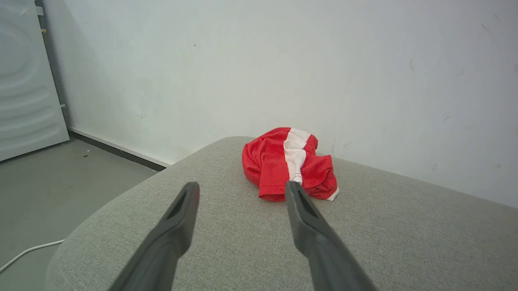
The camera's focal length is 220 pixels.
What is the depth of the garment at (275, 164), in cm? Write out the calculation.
Physical size: about 13.7 cm
Edges: (242, 165), (331, 163)
Apparent size = sqrt((331 - 242)^2 + (165 - 163)^2) = 89 px
Depth = focal length * physical size / apparent size = 220 * 13.7 / 89 = 33.9 cm
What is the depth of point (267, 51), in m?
0.665
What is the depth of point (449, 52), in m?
0.478
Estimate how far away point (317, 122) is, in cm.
67.7
